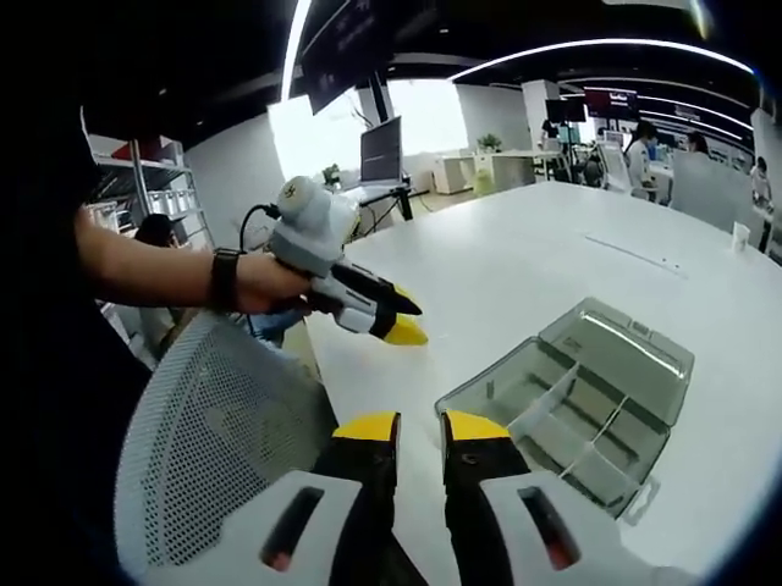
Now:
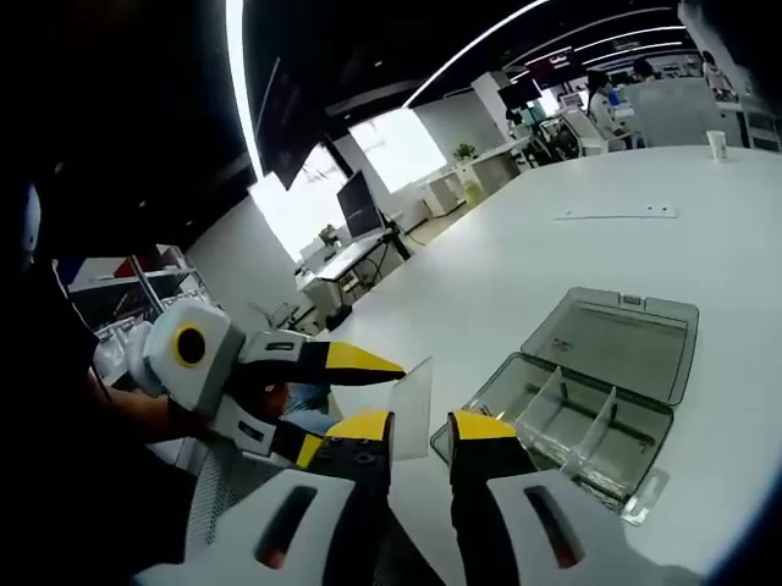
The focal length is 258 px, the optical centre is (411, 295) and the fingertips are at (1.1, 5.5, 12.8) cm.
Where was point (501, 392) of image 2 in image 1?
[510, 372]
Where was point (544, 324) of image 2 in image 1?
[560, 319]
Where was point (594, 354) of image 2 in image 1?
[602, 361]
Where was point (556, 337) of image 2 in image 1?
[569, 336]
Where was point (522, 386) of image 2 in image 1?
[526, 374]
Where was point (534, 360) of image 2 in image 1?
[549, 349]
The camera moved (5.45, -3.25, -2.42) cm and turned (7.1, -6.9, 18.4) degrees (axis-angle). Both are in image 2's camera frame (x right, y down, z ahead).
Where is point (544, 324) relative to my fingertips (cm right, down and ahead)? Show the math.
Same point in image 1: (560, 319)
Lens distortion: too large to triangulate
Depth by eye ≈ 24.7 cm
Right of the camera ≈ 14.1 cm
Down from the camera ≈ 3.1 cm
Offset = (right, down, depth) - fingertips = (14.1, 3.1, 24.7) - (1.1, 5.5, 12.8) = (13.0, -2.4, 11.9) cm
Between the fingers? no
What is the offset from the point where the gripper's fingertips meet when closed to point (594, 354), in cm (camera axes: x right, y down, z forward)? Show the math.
Same point in image 1: (602, 361)
Lens distortion: too large to triangulate
Depth by eye ≈ 18.7 cm
Right of the camera ≈ 16.6 cm
Down from the camera ≈ 5.4 cm
Offset = (right, down, depth) - fingertips = (16.6, 5.4, 18.7) - (1.1, 5.5, 12.8) = (15.5, -0.1, 5.9) cm
Between the fingers? no
